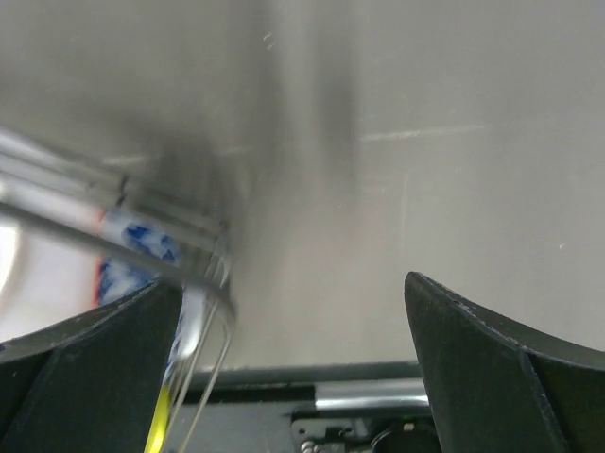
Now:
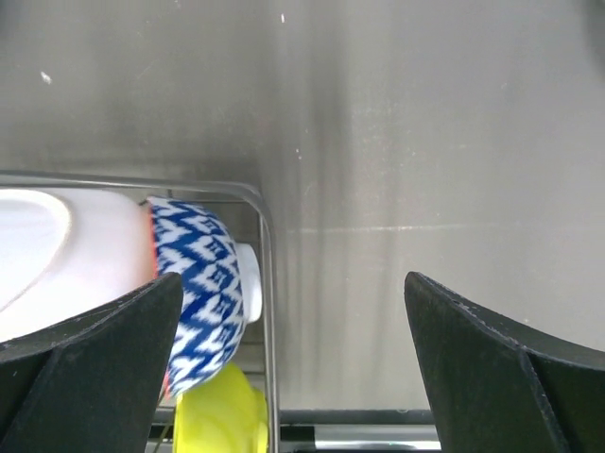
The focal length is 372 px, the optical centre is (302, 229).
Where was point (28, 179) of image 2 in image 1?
out of view
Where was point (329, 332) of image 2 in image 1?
[324, 275]
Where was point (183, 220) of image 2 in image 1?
moved
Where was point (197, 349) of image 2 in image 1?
moved
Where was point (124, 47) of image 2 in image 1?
out of view
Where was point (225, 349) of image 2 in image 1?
moved
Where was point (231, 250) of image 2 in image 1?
moved
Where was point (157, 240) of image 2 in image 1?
moved
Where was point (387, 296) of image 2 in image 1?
[391, 228]
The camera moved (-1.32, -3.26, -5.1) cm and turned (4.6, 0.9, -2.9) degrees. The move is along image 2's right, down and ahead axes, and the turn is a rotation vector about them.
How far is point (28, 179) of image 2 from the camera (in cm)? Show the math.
In image 1: out of view, so can't triangulate
Estimated depth ≈ 28.2 cm
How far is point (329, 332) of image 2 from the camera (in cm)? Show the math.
In image 1: (324, 275)
Lens distortion: small
Without the rotation = (324, 275) rotated by (-4.6, -0.9, 2.9) degrees = (315, 307)
Shift in y = 307 - 332 = -25 px
Pixels from centre = 307 - 229 = 78 px
Depth = (focal length × move down - pixels from centre × move ahead) / shift = (372 × (-3.26) - 78 × (-5.1)) / (-25) = (-1212.72 - (-397.8)) / (-25) = -814.92 / (-25) = 32.6 cm
